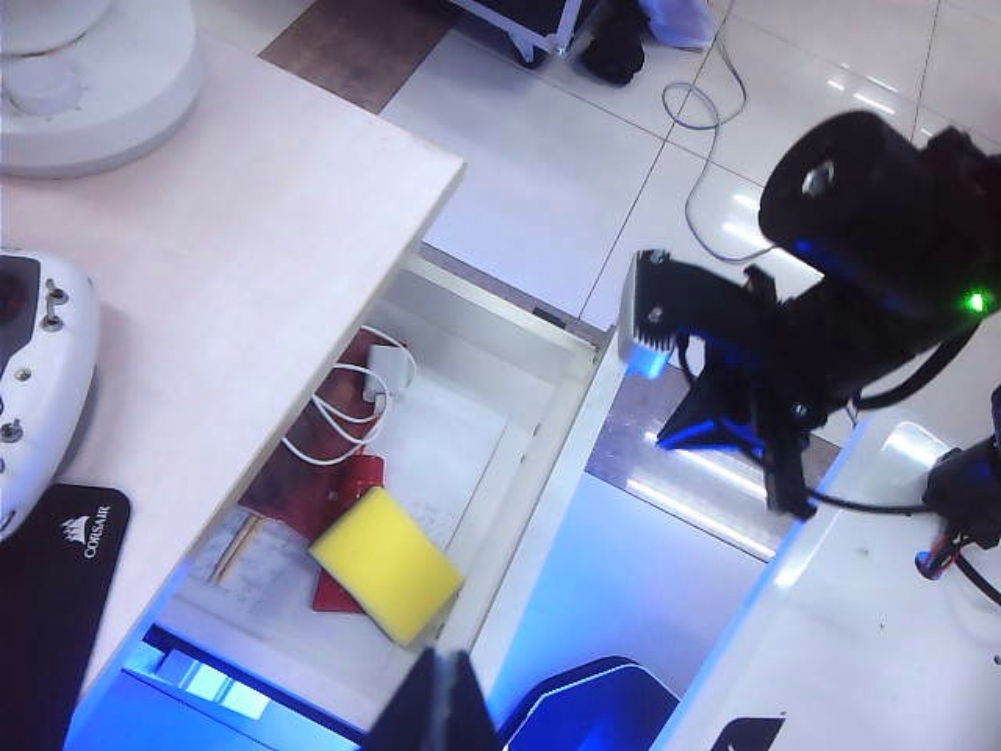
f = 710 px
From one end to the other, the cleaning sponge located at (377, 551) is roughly 10.2cm.
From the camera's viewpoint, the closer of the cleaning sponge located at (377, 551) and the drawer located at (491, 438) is the cleaning sponge.
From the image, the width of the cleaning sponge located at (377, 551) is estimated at 6.7cm.
